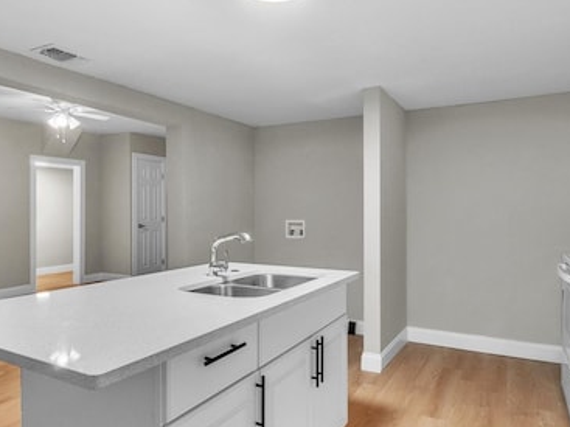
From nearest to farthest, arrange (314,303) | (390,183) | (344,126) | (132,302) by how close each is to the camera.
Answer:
(132,302) < (314,303) < (390,183) < (344,126)

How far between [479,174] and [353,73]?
169 cm

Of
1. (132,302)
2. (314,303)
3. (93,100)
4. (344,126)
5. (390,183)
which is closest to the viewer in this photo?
(132,302)

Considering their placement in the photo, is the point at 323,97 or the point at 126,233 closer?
the point at 323,97

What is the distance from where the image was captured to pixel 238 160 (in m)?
5.09

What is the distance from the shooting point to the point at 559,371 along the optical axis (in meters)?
3.75

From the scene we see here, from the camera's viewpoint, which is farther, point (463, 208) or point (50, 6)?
point (463, 208)

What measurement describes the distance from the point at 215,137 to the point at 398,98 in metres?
1.84

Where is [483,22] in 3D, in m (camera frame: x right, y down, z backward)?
(1.05, -1.01, -2.49)

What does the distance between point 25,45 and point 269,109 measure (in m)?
2.34

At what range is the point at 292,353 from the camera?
192 centimetres

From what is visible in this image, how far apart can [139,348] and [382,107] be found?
3077 millimetres

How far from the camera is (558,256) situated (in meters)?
4.00

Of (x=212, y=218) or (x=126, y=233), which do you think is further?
(x=126, y=233)

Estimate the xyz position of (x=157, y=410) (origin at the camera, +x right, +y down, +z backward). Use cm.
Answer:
(-35, 53, -121)

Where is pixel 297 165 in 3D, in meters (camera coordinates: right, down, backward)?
(0.13, -0.54, -5.16)

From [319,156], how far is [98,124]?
3.35 metres

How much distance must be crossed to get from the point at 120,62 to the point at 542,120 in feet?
11.4

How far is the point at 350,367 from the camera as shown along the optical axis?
149 inches

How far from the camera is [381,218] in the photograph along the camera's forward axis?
3681 mm

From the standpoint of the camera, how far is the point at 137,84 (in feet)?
11.6

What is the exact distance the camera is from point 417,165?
14.8 ft

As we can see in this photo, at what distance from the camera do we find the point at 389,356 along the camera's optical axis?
12.8 ft
